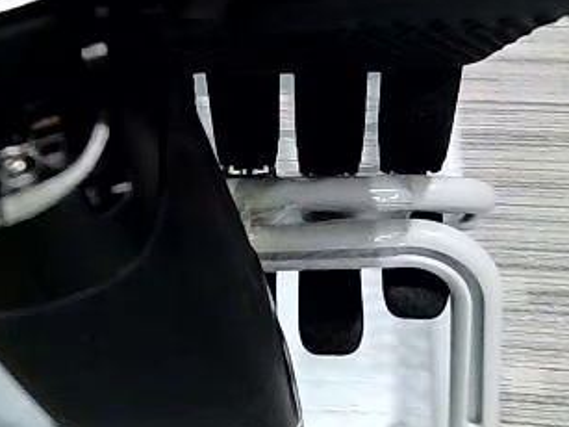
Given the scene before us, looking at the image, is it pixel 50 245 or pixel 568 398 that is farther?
pixel 568 398

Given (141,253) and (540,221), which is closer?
(141,253)

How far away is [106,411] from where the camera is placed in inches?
2.68

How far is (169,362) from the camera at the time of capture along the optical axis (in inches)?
2.57

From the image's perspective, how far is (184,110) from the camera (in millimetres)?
62

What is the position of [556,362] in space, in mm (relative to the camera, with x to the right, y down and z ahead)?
(315, 173, 638)

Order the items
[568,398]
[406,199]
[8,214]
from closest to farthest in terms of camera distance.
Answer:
[8,214], [406,199], [568,398]

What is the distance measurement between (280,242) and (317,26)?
0.147 ft

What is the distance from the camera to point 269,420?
83 mm

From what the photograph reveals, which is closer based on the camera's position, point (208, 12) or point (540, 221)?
point (208, 12)

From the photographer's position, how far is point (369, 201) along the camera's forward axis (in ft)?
0.319

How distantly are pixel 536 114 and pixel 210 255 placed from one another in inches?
36.57

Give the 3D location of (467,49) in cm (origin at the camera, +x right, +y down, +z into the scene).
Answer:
(2.2, -2.0, 7.0)

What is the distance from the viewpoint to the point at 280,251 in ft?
0.314

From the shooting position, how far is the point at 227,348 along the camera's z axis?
0.227ft

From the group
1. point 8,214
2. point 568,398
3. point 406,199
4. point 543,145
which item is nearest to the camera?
point 8,214

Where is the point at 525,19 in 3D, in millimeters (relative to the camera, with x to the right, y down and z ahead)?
(25, -20, 58)

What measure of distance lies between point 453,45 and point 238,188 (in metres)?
0.041

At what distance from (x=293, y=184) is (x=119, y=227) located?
0.047m

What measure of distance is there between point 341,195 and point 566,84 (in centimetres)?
95.7

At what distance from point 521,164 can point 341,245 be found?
80.6cm

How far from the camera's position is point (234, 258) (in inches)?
2.65

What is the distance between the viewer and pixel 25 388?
67mm
